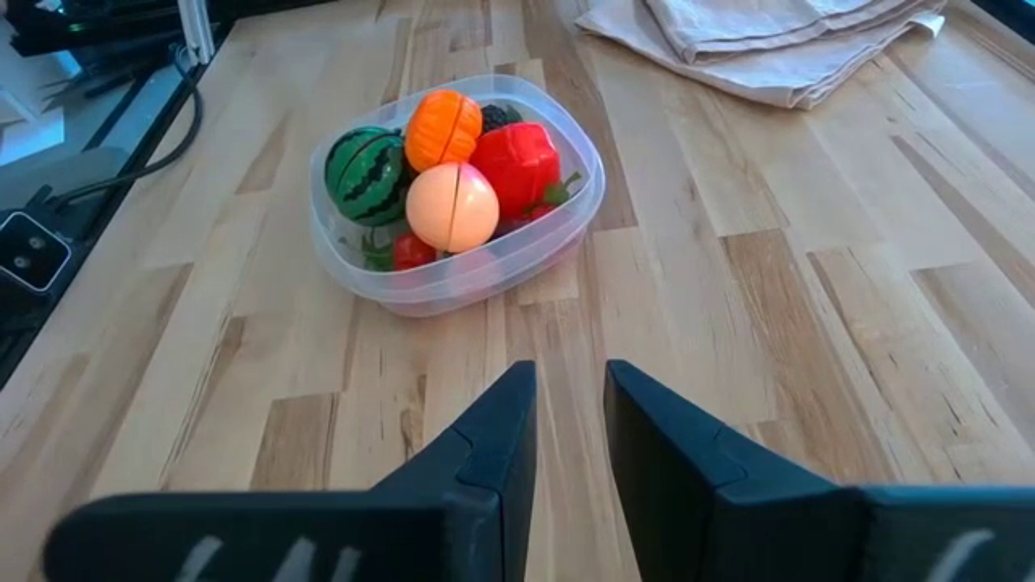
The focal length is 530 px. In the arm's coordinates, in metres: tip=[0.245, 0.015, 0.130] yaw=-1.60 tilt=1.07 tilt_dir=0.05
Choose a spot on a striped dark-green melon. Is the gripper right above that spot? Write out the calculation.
Striped dark-green melon: pixel (367, 177)
Spot straight below the gripper: (605, 556)
Offset right in the image ~ -0.115 m
Offset up in the image ~ 0.189 m
Image right, in the arm's axes = (cos(yaw), sin(yaw)) = (cos(-1.60), sin(-1.60)) = (-0.029, -1.000)
Image up, in the arm's axes = (-sin(yaw), cos(yaw)) = (1.000, -0.029)
Move = offset right * image right + offset up * image up = -0.115 * (-0.029, -1.000) + 0.189 * (1.000, -0.029) = (0.192, 0.110) m
Target = tip + move = (0.245, 0.015) + (0.192, 0.110) = (0.437, 0.125) m
Length of the move = sqrt(0.192**2 + 0.110**2) = 0.221 m
Lined up (within 0.02 m)? 0.221 >= 0.02, so no
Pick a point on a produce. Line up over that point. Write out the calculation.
Produce: pixel (443, 130)
Spot straight below the gripper: (605, 556)
Offset right in the image ~ -0.067 m
Offset up in the image ~ 0.201 m
Image right, in the arm's axes = (cos(yaw), sin(yaw)) = (cos(-1.60), sin(-1.60)) = (-0.029, -1.000)
Image up, in the arm's axes = (-sin(yaw), cos(yaw)) = (1.000, -0.029)
Move = offset right * image right + offset up * image up = -0.067 * (-0.029, -1.000) + 0.201 * (1.000, -0.029) = (0.203, 0.061) m
Target = tip + move = (0.245, 0.015) + (0.203, 0.061) = (0.448, 0.076) m
Length of the move = sqrt(0.203**2 + 0.061**2) = 0.212 m
Lined up before moving (within 0.02 m)? 0.212 >= 0.02, so no
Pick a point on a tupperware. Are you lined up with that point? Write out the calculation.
Tupperware: pixel (422, 291)
Spot straight below the gripper: (605, 556)
Offset right in the image ~ -0.080 m
Offset up in the image ~ 0.119 m
Image right, in the arm's axes = (cos(yaw), sin(yaw)) = (cos(-1.60), sin(-1.60)) = (-0.029, -1.000)
Image up, in the arm's axes = (-sin(yaw), cos(yaw)) = (1.000, -0.029)
Move = offset right * image right + offset up * image up = -0.080 * (-0.029, -1.000) + 0.119 * (1.000, -0.029) = (0.121, 0.077) m
Target = tip + move = (0.245, 0.015) + (0.121, 0.077) = (0.366, 0.092) m
Length of the move = sqrt(0.121**2 + 0.077**2) = 0.143 m
Lined up (within 0.02 m)? 0.143 >= 0.02, so no
